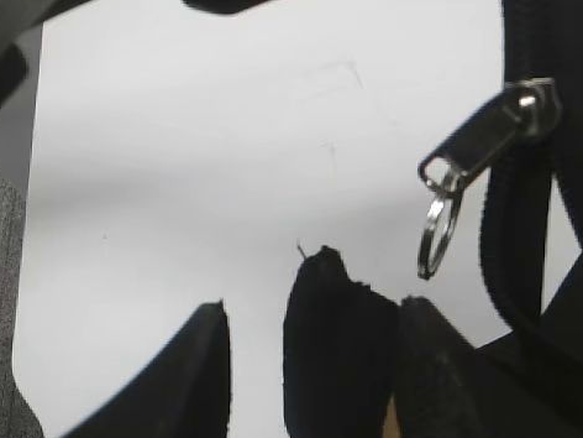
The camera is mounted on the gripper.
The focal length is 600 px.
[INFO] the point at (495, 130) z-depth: 11 centimetres
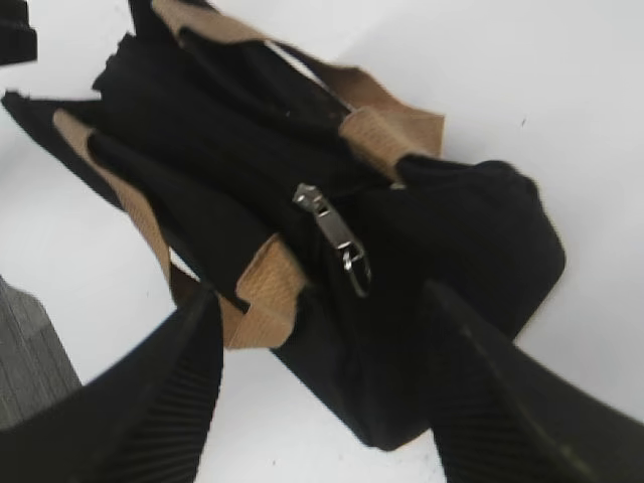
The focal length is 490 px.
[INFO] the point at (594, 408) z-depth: 7 centimetres
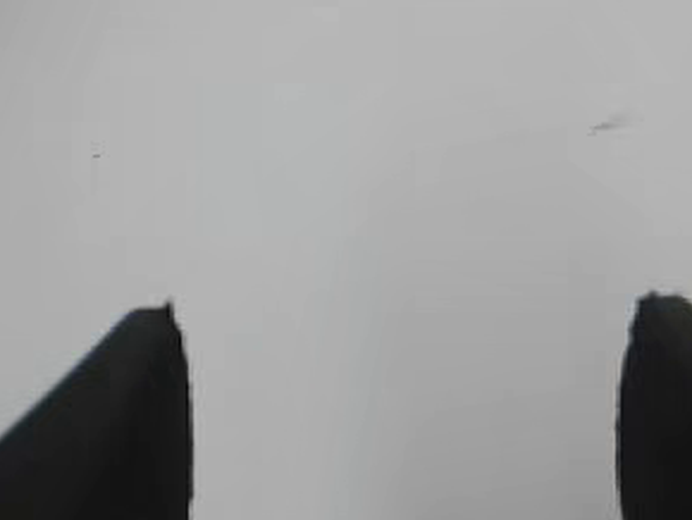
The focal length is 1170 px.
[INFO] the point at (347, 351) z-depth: 36 centimetres
